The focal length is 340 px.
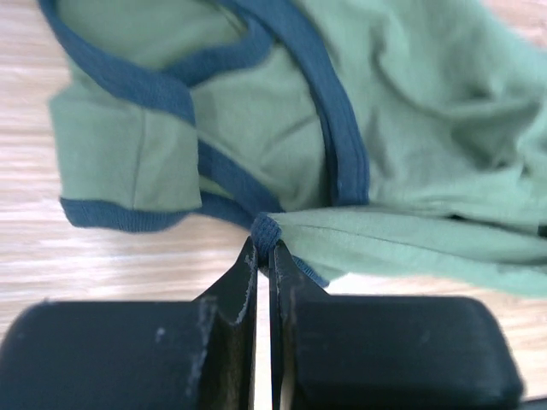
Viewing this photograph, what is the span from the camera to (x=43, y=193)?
17.9cm

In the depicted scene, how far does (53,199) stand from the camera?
0.591 feet

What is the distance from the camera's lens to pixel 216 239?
201mm

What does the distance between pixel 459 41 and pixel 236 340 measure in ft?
0.794

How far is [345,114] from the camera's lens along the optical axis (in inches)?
7.94

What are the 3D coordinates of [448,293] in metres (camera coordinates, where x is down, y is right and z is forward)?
(0.064, 0.129, 0.247)

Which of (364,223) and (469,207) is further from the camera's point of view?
(469,207)

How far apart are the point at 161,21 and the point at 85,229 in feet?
0.398

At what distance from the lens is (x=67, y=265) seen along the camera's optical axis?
0.186m

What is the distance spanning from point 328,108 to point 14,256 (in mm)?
194

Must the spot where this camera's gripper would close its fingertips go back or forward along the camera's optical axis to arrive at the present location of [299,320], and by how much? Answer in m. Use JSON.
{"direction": "back", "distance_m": 0.113}

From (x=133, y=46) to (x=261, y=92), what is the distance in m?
0.073

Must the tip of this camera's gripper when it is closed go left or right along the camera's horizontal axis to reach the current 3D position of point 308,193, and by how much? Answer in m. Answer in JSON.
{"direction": "right", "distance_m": 0.025}

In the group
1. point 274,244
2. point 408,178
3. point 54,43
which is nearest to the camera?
point 274,244

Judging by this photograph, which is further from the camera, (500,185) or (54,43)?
(500,185)

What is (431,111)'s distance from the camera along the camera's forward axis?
216mm

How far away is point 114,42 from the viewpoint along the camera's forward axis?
0.177 m

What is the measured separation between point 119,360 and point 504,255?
11.34 inches

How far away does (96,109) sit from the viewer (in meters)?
0.168

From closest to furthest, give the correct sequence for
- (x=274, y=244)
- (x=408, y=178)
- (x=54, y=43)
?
(x=274, y=244)
(x=54, y=43)
(x=408, y=178)

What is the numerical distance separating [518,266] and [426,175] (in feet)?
0.406

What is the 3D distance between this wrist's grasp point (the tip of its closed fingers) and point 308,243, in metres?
0.035

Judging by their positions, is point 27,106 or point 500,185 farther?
point 500,185

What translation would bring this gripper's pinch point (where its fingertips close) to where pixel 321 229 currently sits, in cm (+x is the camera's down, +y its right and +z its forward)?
(-0.6, 2.9, 2.9)

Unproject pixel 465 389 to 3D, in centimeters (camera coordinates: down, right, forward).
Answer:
(1.6, 1.7, 2.9)

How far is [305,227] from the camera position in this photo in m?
0.173

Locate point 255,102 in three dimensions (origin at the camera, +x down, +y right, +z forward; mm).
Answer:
(-61, -11, 195)
